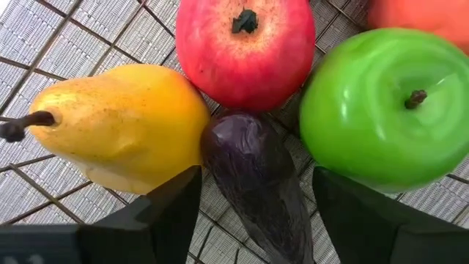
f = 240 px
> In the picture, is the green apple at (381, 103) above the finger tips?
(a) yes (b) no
a
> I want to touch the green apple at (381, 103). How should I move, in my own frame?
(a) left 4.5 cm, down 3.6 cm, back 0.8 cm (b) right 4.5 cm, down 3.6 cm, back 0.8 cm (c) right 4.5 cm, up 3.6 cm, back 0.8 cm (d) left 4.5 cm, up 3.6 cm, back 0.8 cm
c
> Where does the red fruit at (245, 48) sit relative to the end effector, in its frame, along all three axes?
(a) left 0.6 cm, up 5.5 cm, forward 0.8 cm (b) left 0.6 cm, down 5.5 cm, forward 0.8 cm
a
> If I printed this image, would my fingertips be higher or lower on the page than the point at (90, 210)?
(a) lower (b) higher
b
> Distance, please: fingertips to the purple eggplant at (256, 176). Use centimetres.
0.7 cm
